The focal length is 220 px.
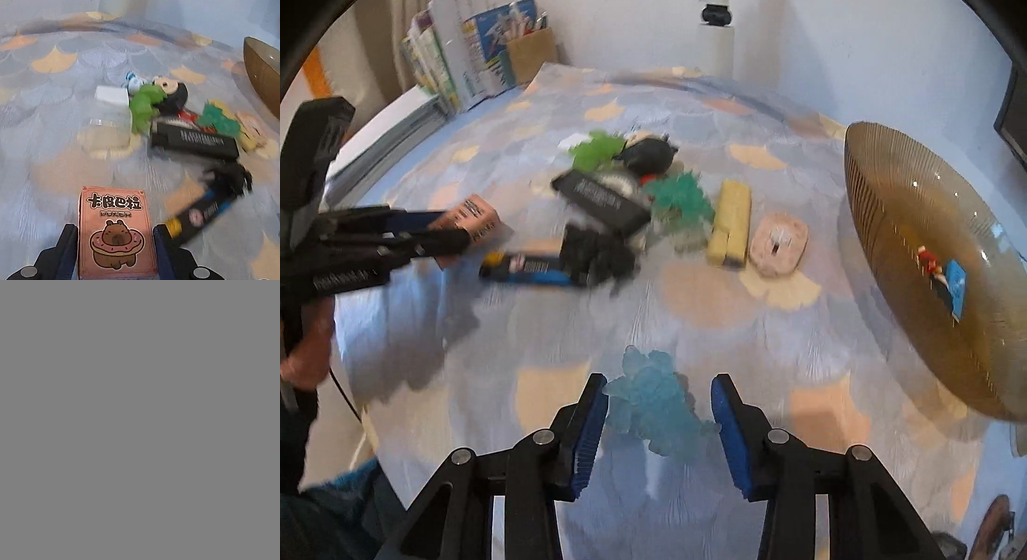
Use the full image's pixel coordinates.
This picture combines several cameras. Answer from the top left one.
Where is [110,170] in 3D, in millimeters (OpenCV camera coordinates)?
(-23, 23, 171)

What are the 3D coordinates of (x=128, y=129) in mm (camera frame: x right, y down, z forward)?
(-11, -9, 206)

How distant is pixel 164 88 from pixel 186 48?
0.199 metres

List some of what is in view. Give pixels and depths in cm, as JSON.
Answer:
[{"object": "pink capybara poker card box", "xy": [116, 235], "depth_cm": 10.3}]

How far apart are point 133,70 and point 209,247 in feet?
0.713

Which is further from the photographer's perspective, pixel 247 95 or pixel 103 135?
pixel 247 95

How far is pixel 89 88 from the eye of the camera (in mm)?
234

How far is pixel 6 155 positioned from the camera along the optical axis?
0.154 meters

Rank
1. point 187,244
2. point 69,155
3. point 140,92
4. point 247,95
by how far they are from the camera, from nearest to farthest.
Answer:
point 187,244, point 69,155, point 140,92, point 247,95

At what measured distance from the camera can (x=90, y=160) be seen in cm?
17.3

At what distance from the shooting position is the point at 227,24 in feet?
1.448

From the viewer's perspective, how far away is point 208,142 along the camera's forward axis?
0.182 metres

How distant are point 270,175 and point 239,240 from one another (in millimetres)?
100

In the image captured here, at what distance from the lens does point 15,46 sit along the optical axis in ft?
0.870

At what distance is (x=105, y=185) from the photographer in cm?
16.1

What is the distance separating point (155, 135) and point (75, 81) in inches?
4.84

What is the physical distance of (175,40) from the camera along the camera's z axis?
358 millimetres

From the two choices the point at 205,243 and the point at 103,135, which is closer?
the point at 205,243
